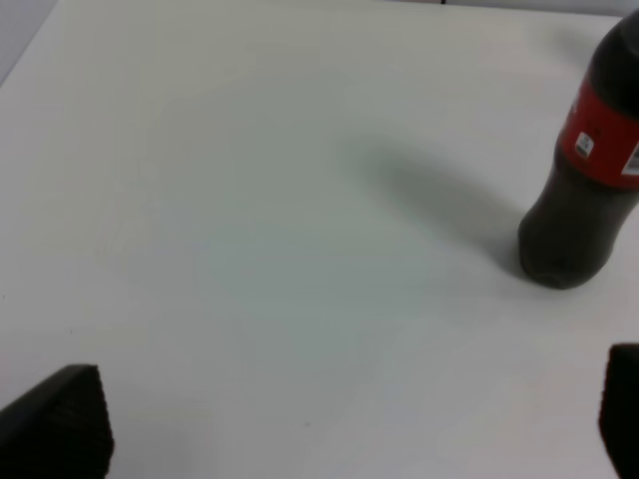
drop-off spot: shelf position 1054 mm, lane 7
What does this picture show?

A dark bottle with a red label stands on a mostly empty white surface, with black gripper fingers at the lower corners.

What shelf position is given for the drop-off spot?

The shelf position given for the drop-off spot is 1054 mm.

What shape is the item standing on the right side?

Roughly cylindrical, with a narrowed waist

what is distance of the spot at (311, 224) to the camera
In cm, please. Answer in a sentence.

It's about 42.3 centimeters away.

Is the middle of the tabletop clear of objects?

Yes, the middle of the tabletop is clear.

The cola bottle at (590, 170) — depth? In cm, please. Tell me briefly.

Approximately 30.6 centimeters.

